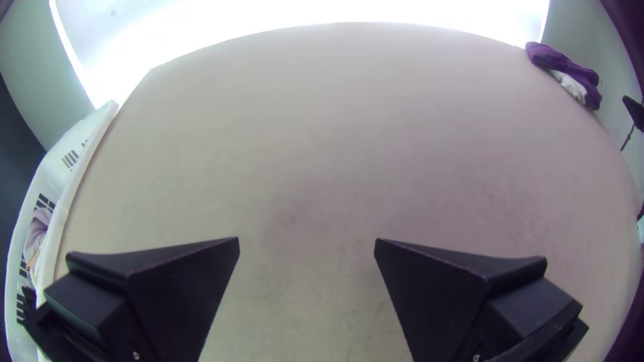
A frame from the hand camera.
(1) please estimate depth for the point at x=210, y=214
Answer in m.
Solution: 0.149 meters.
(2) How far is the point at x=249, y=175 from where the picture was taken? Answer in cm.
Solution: 16.6 centimeters.
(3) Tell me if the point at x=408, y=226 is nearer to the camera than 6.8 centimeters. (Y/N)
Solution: N.
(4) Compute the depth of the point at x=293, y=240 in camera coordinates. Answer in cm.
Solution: 13.3 centimeters.
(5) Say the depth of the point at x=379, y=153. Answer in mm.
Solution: 167 millimeters.
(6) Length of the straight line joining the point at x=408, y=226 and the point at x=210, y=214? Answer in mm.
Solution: 129 millimeters.
